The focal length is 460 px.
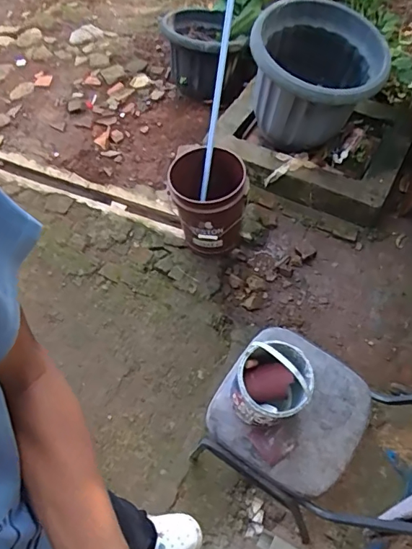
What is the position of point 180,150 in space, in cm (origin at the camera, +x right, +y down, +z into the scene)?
(-12.6, -62.4, 236.0)

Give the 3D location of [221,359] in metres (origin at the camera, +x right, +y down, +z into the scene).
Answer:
(0.062, 0.331, 1.776)

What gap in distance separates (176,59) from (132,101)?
33.3cm

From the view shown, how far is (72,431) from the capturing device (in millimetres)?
423

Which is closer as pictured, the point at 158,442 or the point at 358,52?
the point at 158,442

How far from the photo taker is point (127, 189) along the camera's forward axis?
7.376 feet

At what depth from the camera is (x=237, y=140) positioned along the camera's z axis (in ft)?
7.362

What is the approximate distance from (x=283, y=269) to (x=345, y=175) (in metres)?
0.528

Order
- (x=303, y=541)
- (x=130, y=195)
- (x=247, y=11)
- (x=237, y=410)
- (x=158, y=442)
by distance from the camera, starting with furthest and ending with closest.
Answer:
1. (x=247, y=11)
2. (x=130, y=195)
3. (x=158, y=442)
4. (x=303, y=541)
5. (x=237, y=410)

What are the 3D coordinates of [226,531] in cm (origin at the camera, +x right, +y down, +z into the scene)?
(6.8, 84.1, 147.6)

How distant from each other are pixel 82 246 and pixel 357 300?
4.021 ft

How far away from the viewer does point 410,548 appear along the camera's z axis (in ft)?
4.459

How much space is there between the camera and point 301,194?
83.51 inches

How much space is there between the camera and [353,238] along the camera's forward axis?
206.8cm

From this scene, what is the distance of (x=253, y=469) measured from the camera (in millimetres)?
1200

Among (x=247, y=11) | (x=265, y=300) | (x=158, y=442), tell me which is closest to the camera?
(x=158, y=442)

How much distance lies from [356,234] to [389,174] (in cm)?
31.3

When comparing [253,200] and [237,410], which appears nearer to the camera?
[237,410]

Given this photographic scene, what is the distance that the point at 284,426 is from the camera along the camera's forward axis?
1.230 metres

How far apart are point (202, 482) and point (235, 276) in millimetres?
852

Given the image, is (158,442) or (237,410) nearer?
(237,410)

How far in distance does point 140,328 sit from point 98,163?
1.000 m

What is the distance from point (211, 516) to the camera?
149.6cm
